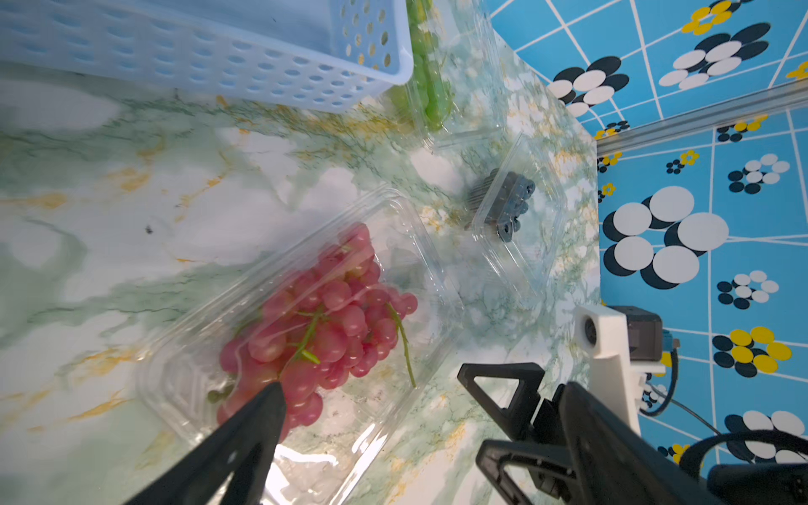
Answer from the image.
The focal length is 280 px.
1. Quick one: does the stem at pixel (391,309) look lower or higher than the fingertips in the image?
higher
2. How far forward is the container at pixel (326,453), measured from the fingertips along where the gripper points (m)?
~0.066 meters
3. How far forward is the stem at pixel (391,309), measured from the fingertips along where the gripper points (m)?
~0.114 meters
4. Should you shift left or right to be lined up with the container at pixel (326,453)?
left
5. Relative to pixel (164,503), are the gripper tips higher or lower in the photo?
higher
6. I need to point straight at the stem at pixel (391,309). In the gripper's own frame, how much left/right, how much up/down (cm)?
left 2.1 centimeters, down 6.1 centimeters
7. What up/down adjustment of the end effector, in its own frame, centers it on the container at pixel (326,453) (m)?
down 0.158 meters
